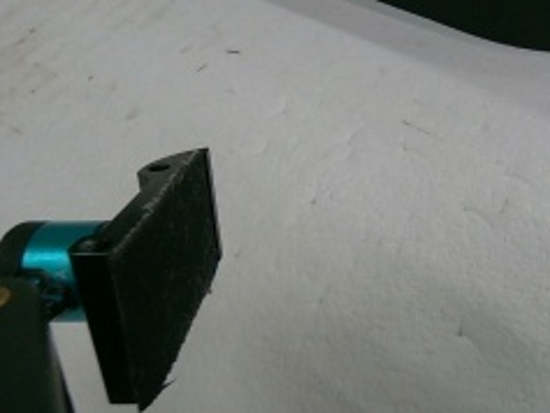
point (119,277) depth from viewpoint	7.5 centimeters
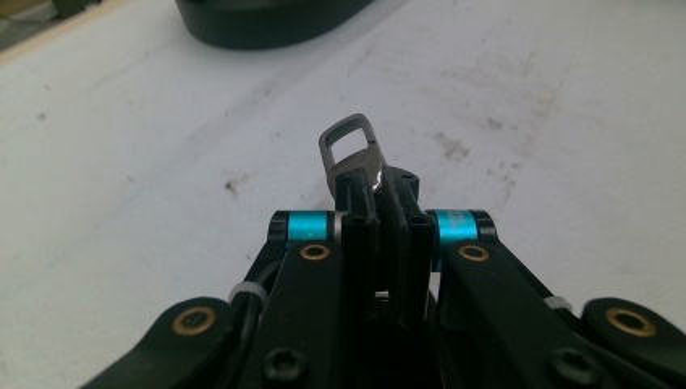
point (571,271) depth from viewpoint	14.1 centimeters
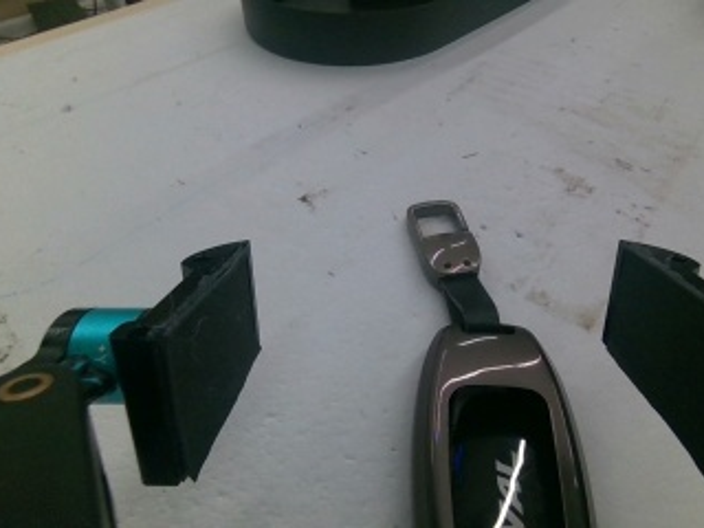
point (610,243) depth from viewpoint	17.9 centimeters
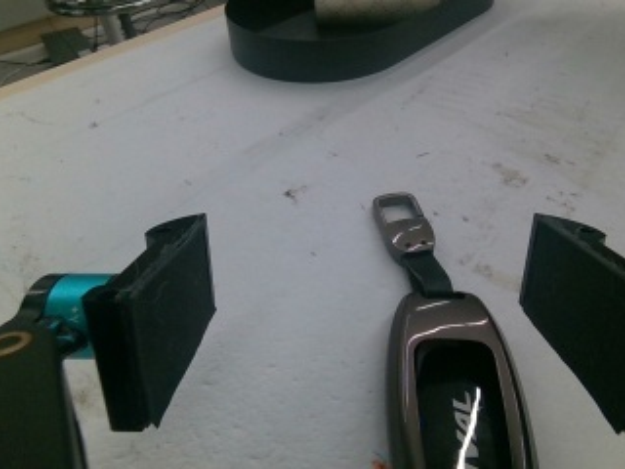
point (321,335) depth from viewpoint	16.2 centimeters
